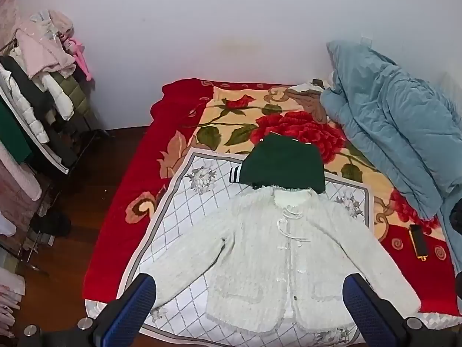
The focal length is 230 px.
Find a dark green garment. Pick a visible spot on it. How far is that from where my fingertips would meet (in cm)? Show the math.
Where the fingertips would meet: at (247, 266), depth ~ 13.1 cm
Dark green garment: at (282, 161), depth ~ 90.1 cm
Ahead = object depth - fingertip depth = 90.1 - 13.1 = 77.0 cm
Right of the fingertips ~ 14.1 cm
Down from the fingertips ~ -22.0 cm
Total distance = sqrt(ahead**2 + right**2 + down**2) = sqrt(77.0**2 + 14.1**2 + (-22.0)**2) = 81.3 cm
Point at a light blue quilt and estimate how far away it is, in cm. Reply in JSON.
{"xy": [403, 124], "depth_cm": 80.4}
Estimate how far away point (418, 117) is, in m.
0.73
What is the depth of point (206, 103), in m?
1.23
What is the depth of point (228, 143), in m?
1.05
